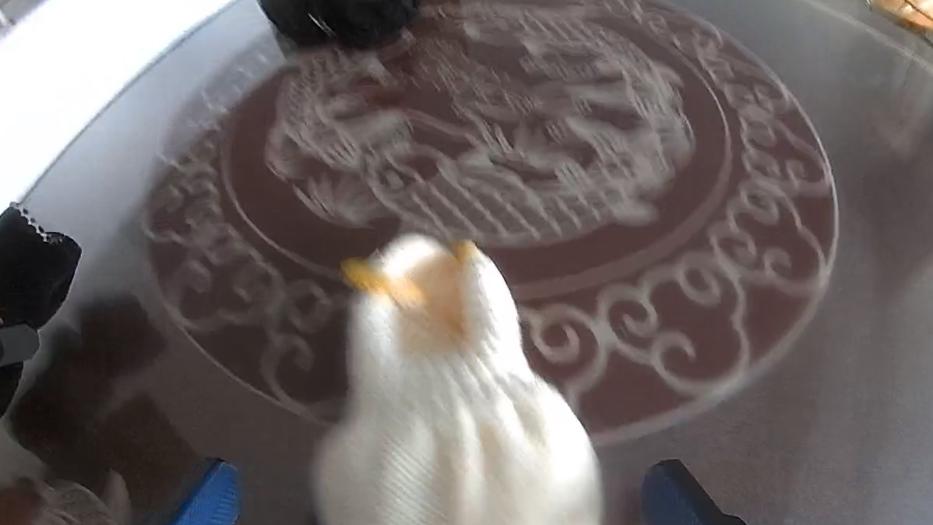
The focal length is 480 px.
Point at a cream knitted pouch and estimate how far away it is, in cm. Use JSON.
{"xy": [454, 475], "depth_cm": 9.2}
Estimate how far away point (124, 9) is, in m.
0.265
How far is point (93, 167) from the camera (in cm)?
25.5
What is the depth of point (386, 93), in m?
0.221
